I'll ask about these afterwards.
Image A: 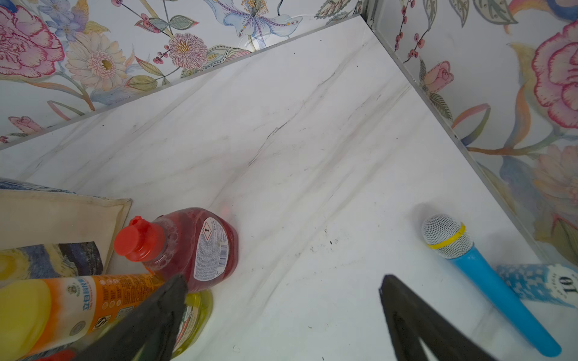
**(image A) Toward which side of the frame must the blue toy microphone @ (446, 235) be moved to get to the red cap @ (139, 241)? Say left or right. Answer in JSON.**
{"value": "left"}

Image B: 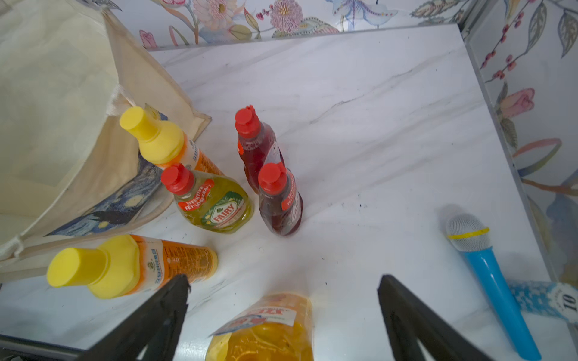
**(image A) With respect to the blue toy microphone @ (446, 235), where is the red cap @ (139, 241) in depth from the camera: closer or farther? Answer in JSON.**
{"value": "closer"}

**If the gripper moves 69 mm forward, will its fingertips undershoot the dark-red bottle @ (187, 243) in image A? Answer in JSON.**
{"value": true}

